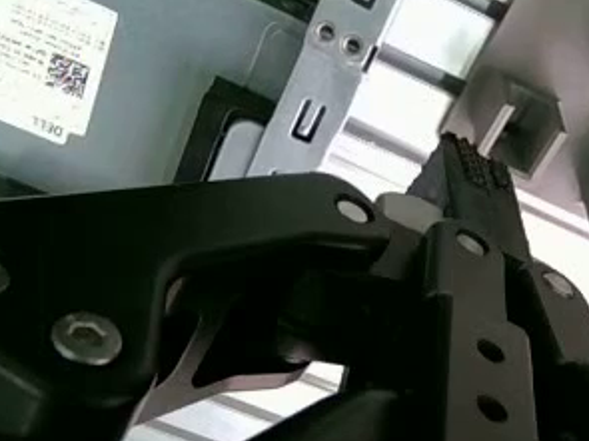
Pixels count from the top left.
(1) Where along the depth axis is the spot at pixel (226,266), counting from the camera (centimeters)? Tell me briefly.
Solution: Roughly 10.1 cm from the viewpoint.
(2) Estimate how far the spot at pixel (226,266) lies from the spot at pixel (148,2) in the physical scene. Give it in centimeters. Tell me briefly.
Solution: About 12.2 cm apart.
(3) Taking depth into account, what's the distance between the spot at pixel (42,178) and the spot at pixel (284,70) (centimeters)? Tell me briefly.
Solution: Estimated: 7.9 cm.
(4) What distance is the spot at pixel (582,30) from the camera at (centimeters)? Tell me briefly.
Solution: That's 33.8 cm.
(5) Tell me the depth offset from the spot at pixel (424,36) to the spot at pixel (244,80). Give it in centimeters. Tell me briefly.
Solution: Around -14.8 cm, I think.
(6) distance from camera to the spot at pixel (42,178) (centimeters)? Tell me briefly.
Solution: It's about 23.5 cm away.
